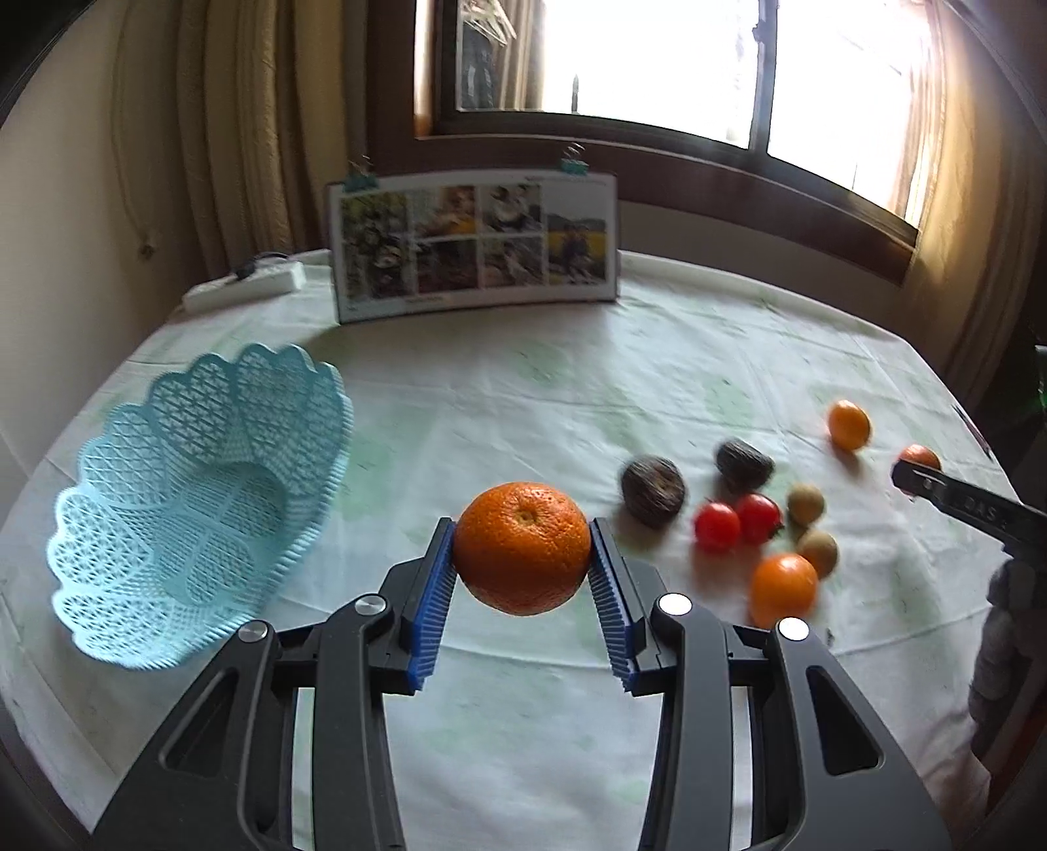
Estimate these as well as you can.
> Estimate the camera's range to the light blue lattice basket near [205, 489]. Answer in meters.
0.199 metres
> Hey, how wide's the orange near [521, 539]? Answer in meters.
0.036 metres
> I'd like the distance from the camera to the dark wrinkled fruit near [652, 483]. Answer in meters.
0.199 metres
